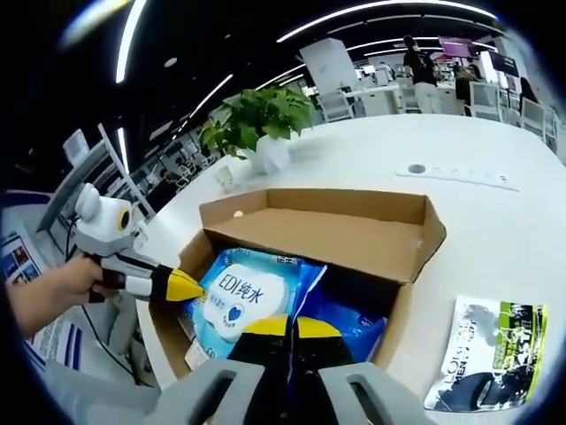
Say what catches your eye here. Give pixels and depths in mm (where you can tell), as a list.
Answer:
- potted green plant (261, 124): 475 mm
- printed leaflet (486, 354)

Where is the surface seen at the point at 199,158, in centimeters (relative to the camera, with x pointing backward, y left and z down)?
(-482.6, 274.2, -207.6)

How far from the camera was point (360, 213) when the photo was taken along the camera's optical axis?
26.1 cm

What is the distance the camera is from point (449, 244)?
0.575ft

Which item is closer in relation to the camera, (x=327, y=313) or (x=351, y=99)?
(x=327, y=313)

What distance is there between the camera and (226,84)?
14.449 ft

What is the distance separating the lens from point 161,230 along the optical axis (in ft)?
2.531

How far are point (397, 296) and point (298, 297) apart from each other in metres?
0.064

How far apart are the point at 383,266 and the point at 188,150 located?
641.5 centimetres

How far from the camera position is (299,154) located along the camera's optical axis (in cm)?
65.7

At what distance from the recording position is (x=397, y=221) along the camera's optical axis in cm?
22.5

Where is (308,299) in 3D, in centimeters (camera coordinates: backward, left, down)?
(-11.8, -1.1, 4.8)

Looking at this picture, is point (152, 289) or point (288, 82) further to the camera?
point (288, 82)

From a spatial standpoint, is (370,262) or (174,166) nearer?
(370,262)

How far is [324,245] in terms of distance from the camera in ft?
0.552

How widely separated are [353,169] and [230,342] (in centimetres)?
41.7

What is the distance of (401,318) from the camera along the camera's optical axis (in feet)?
0.267

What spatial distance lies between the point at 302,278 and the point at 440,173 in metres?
0.350
